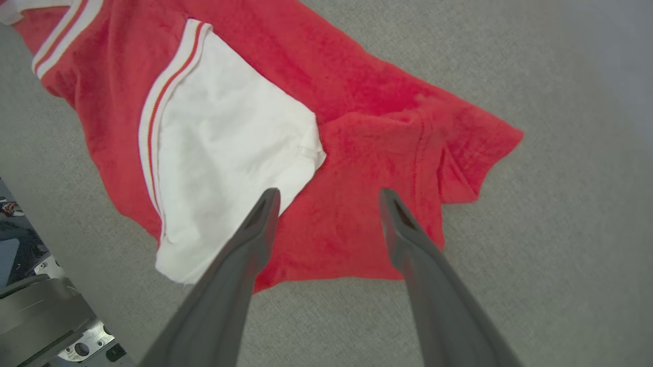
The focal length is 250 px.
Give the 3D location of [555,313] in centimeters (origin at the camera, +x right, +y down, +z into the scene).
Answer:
(19.6, 11.3, 19.9)

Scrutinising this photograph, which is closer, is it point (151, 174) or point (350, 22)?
point (151, 174)

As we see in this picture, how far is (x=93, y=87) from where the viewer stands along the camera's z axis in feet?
0.526

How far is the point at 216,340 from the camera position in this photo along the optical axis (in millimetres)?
58

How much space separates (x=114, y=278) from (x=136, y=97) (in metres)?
0.147

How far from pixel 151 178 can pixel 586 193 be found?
33.8cm

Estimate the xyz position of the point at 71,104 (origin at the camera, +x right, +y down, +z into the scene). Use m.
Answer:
(-0.176, -0.053, 0.165)

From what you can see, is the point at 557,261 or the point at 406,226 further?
the point at 557,261

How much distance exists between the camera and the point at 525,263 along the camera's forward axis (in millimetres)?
196

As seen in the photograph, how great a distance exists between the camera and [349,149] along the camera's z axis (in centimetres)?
16.7

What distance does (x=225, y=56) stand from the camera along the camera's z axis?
0.170 m

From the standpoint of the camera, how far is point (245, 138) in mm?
166

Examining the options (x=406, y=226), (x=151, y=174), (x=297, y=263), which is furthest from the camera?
(x=297, y=263)

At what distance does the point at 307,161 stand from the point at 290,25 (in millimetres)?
100

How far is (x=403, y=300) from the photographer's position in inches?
7.55

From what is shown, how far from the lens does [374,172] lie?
0.170 metres

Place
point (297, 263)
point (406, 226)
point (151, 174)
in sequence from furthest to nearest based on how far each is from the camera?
point (297, 263) > point (151, 174) > point (406, 226)

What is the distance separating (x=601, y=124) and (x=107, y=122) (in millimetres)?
401

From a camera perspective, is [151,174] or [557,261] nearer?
[151,174]

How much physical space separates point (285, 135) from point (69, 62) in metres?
0.147

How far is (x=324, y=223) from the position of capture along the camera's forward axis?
0.578ft

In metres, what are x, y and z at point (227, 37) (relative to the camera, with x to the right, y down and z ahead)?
(-0.070, -0.103, 0.177)

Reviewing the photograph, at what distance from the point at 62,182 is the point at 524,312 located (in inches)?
15.51
